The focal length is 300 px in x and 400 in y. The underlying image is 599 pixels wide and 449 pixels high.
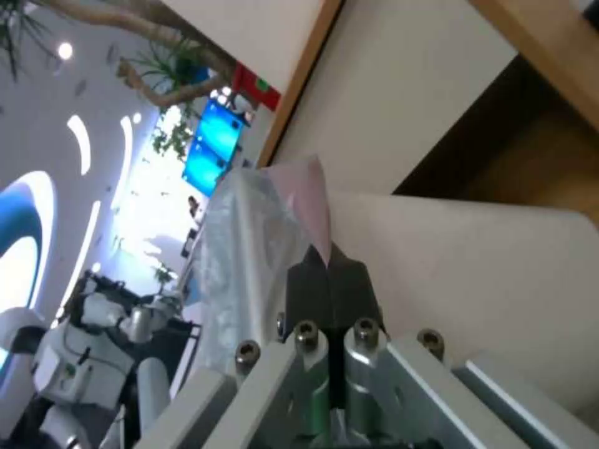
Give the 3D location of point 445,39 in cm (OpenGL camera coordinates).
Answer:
(13.8, 13.4, -28.6)

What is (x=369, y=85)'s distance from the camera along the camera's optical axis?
327 millimetres

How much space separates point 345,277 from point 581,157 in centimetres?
48.0

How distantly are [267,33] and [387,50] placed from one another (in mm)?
450

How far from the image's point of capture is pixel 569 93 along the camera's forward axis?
29.1 centimetres

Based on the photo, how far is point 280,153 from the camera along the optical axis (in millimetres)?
404

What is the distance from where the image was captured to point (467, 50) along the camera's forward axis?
0.947 feet

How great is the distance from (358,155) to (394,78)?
88mm

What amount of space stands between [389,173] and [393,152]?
26 millimetres

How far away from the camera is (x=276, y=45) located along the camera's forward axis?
688 millimetres

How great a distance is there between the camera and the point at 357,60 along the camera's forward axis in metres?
0.31

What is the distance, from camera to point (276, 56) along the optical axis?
0.70m

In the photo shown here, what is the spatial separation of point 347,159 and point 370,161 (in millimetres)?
29

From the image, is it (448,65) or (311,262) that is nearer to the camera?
(311,262)

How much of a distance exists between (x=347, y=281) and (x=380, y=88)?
25.6 cm

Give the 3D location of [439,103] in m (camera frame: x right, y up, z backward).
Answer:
(0.151, 0.100, -0.325)

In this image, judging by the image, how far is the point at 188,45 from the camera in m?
1.16

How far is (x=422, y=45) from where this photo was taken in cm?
29.3

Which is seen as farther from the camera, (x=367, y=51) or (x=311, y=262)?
(x=367, y=51)

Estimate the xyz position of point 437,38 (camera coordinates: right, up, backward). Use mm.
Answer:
(132, 135, -287)
